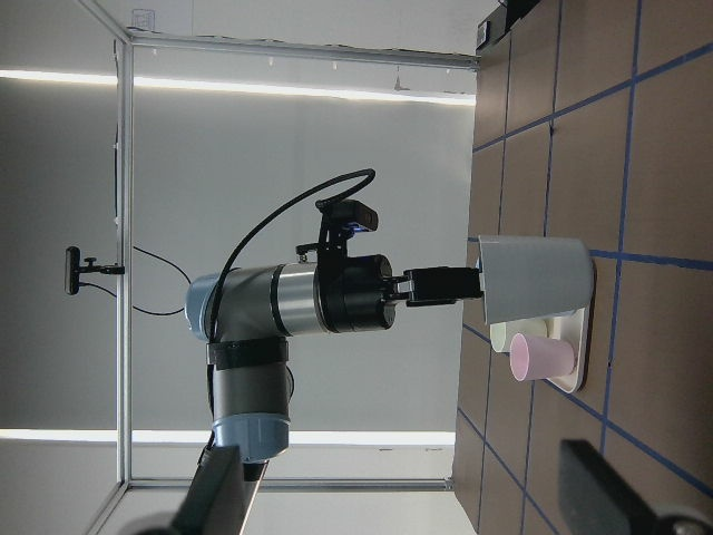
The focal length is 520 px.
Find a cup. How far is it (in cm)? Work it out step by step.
Pixel: (538, 357)
Endpoints: (543, 337), (543, 378)
Size in pixels = 378 - 337 = 41 px
Actual size ≈ 6.5 cm
Distance = focal length * actual size / size in pixels = 520 * 6.5 / 41 = 82.4 cm
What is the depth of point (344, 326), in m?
0.438
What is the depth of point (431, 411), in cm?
212.6
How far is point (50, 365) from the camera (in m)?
2.243
